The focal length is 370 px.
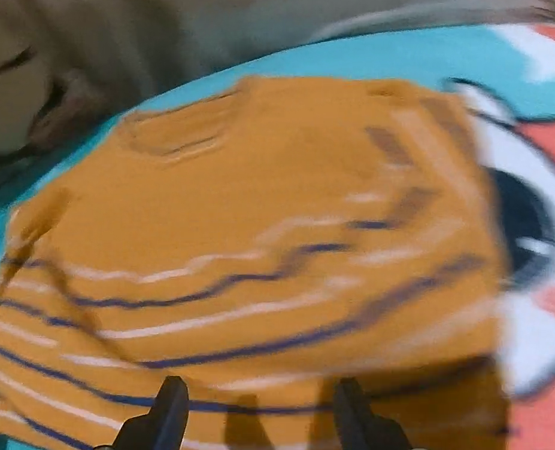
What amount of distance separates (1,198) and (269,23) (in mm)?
400

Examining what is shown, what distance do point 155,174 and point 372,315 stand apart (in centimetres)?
21.3

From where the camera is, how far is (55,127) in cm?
35.7

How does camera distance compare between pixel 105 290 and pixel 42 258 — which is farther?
pixel 42 258

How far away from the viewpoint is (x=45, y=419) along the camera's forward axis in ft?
0.641

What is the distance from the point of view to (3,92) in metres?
0.269

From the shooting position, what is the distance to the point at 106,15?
302mm

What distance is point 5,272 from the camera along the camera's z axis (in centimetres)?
27.7

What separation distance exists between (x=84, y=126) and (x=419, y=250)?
39.3 centimetres

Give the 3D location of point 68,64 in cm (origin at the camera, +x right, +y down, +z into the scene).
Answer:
(-22.5, -19.0, 33.7)

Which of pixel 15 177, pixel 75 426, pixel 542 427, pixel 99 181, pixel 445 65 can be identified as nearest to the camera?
pixel 542 427

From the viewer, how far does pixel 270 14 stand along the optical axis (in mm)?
286

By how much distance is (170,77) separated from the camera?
0.401 m

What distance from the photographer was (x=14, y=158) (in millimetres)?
349

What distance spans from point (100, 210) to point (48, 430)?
0.591ft

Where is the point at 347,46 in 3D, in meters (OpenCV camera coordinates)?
(0.062, -0.161, 0.299)

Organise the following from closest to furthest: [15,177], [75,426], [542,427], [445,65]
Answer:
1. [542,427]
2. [75,426]
3. [445,65]
4. [15,177]

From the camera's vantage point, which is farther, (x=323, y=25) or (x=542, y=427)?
(x=323, y=25)

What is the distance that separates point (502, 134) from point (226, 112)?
213 millimetres

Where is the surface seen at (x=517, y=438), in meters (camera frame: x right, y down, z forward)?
(0.129, 0.104, 0.139)

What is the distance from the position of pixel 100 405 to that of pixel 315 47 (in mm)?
332

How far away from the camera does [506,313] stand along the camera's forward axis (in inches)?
6.74

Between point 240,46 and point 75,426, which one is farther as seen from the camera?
point 240,46
